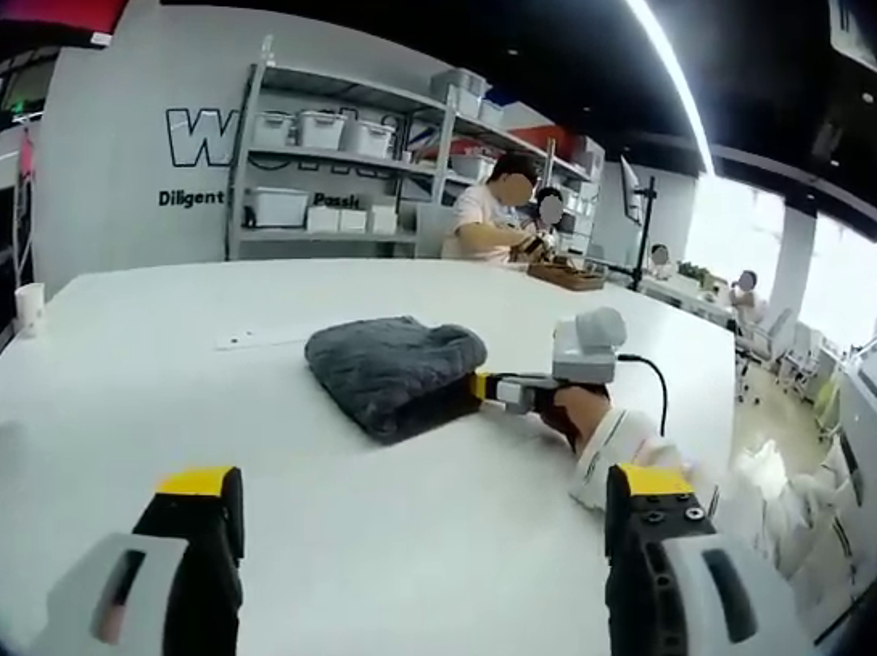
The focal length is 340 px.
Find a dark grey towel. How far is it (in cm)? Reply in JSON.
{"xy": [395, 373], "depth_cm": 32.0}
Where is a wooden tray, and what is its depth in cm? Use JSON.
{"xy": [567, 277], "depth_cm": 129.6}
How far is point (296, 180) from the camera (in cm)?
246.8
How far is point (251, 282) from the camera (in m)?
0.76
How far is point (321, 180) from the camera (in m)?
2.60
